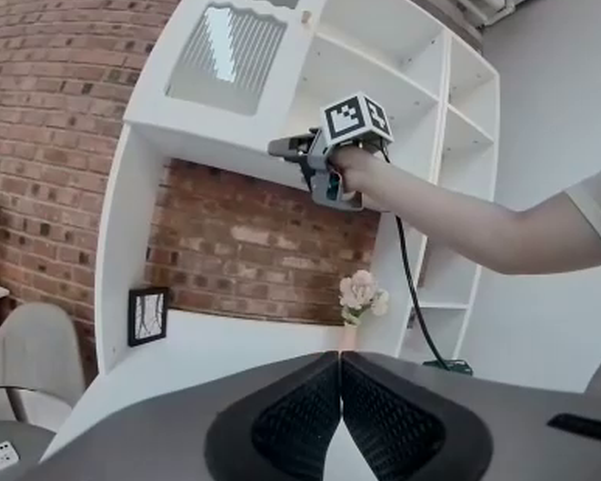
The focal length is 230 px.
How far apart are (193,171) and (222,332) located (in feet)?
1.607

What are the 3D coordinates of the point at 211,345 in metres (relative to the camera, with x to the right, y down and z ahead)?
(-0.271, 0.311, 0.667)

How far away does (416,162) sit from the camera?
59.3cm

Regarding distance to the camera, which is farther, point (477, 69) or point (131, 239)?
point (477, 69)

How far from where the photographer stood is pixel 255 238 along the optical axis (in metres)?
0.756

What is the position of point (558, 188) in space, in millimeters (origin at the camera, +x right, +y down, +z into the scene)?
(1005, -211, 582)

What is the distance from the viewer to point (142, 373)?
597 mm

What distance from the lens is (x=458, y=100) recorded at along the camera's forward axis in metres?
0.763

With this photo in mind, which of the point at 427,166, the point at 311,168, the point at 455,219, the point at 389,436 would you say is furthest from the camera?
the point at 427,166

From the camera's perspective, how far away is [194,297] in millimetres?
727

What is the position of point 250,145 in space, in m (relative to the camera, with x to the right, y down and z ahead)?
(-0.095, -0.175, 0.418)

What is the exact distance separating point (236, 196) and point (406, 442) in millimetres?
737

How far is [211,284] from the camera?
736mm

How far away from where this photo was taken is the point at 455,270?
702 mm

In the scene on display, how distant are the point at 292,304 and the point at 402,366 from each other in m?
0.745

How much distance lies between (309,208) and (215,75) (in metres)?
0.487

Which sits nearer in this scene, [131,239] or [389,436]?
[389,436]

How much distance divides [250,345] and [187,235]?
386 millimetres

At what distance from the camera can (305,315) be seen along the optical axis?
0.821 m

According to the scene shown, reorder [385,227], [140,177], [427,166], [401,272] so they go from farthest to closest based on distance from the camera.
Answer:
[385,227] → [401,272] → [427,166] → [140,177]

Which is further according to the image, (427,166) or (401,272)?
(401,272)

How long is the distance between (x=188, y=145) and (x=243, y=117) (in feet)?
0.476

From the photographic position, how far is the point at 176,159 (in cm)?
67.0
